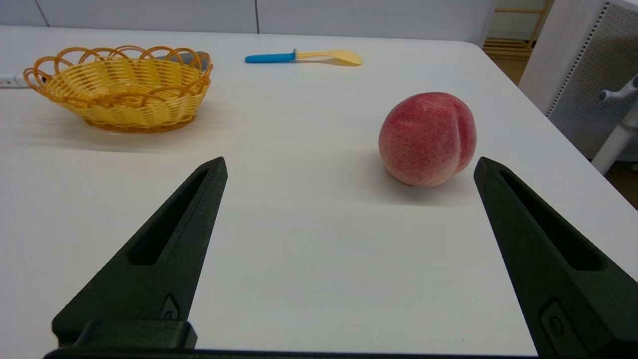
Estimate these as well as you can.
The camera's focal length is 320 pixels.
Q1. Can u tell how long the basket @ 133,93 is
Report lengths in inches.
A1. I'd put the basket @ 133,93 at 6.9 in.

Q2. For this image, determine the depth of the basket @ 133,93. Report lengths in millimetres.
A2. 320 mm from the camera.

